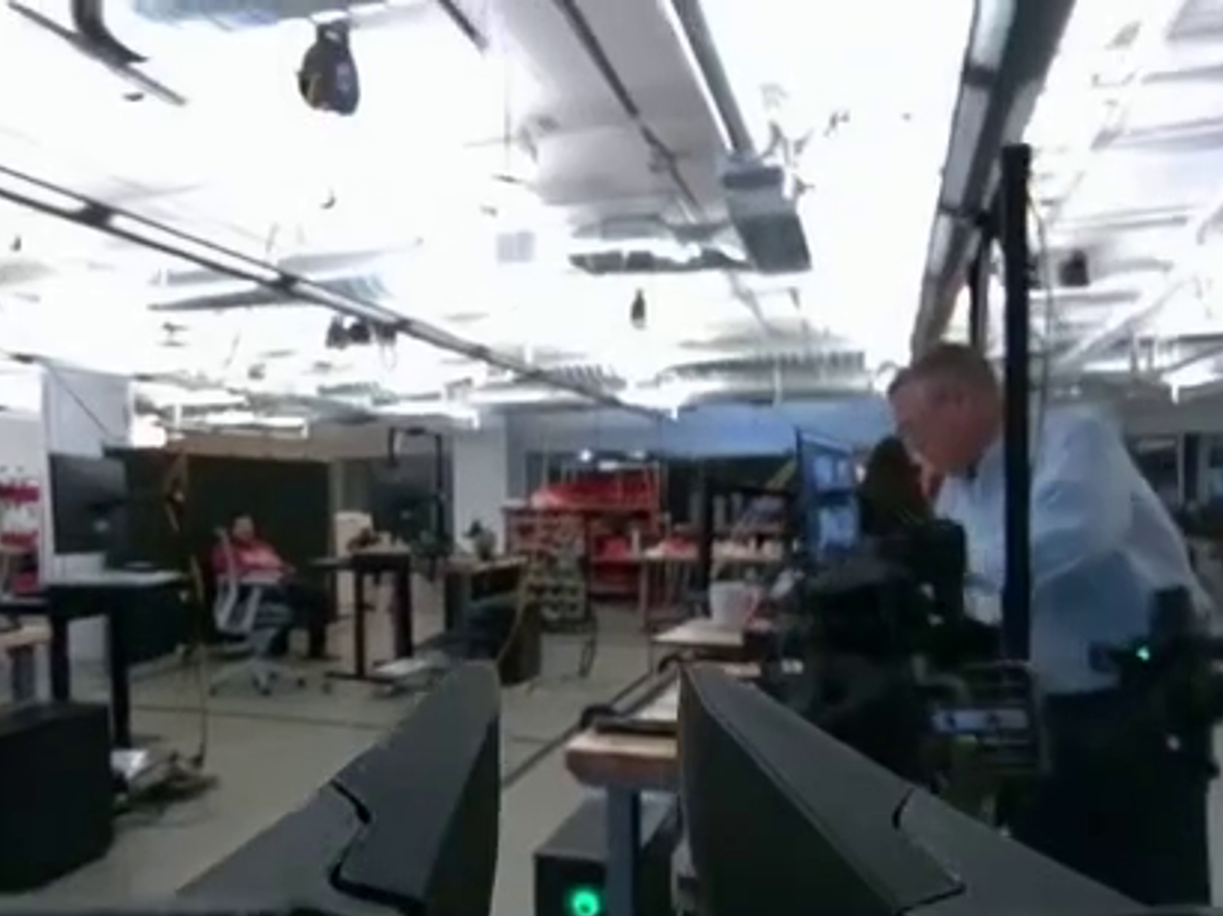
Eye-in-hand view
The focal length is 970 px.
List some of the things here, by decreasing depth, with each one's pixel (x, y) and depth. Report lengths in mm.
- black standing desk: [395, 565]; 5542 mm
- black monitor: [404, 508]; 5510 mm
- black partition panel: [299, 550]; 5398 mm
- office chair: [249, 616]; 5396 mm
- black monitor: [87, 496]; 4201 mm
- black standing desk: [123, 601]; 4124 mm
- wooden workbench: [639, 762]; 1759 mm
- black camera rig: [896, 666]; 555 mm

